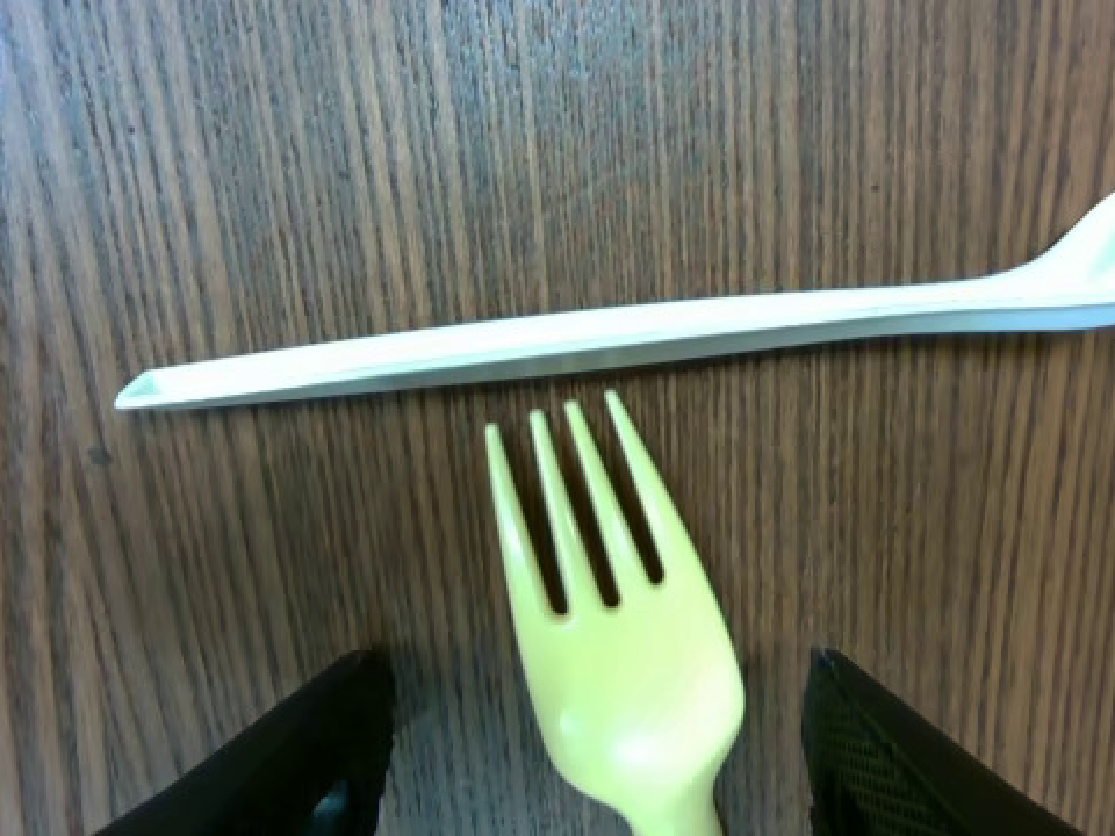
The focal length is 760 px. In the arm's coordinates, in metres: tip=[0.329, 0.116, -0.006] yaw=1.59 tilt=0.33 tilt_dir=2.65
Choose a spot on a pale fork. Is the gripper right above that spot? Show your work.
Pale fork: pixel (628, 662)
Spot straight below the gripper: (591, 686)
Error right in the picture ≈ 0.004 m
Error up in the picture ≈ 0.003 m
Picture right, in the arm's axes = (cos(yaw), sin(yaw)) = (cos(1.59), sin(1.59)) = (-0.019, 1.000)
Picture up, in the arm's axes = (-sin(yaw), cos(yaw)) = (-1.000, -0.019)
Move = error right × picture right + error up × picture up = 0.004 × (-0.019, 1.000) + 0.003 × (-1.000, -0.019) = (-0.003, 0.004) m
Goal = tip + move = (0.329, 0.116) + (-0.003, 0.004) = (0.326, 0.120) m
Length of the move = √((-0.003)² + 0.004²) = 0.005 m
Lined up (within 0.02 m)? 0.005 < 0.02, so yes
